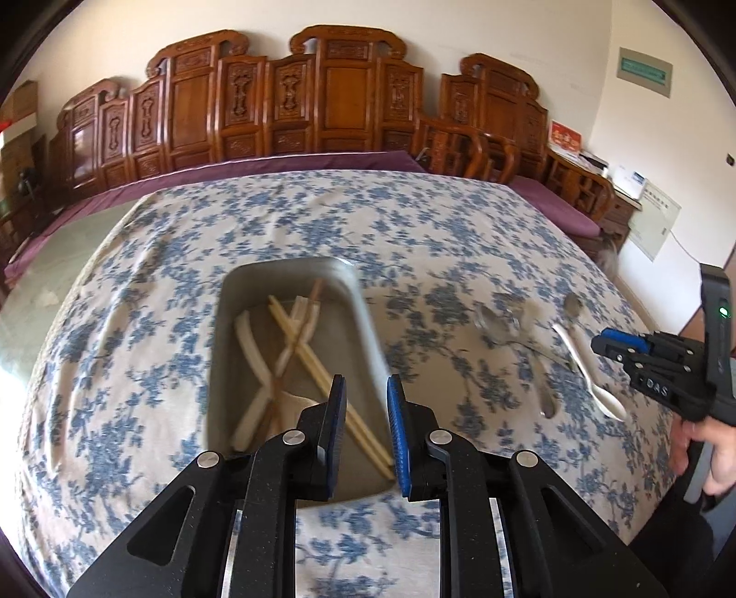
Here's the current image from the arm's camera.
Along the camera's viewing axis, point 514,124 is 112.2cm out.
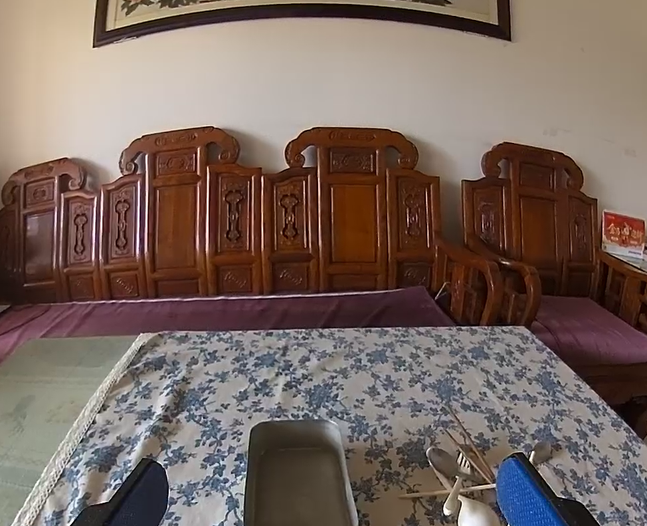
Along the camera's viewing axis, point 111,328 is 125.6cm out.
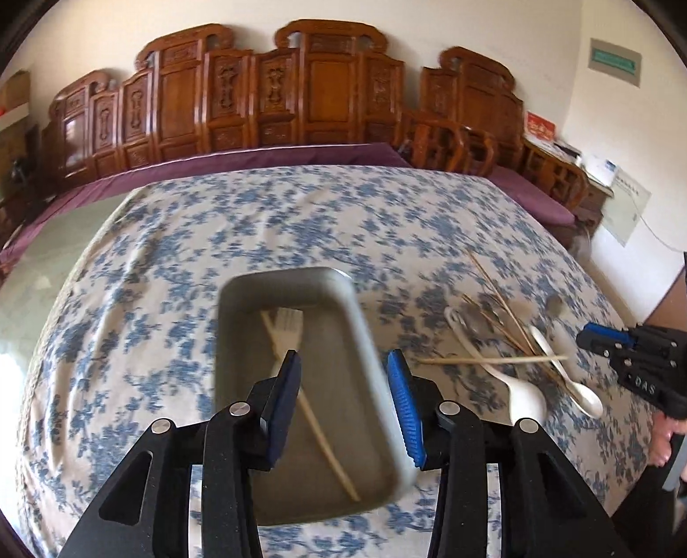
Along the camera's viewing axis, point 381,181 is 56.7cm out.
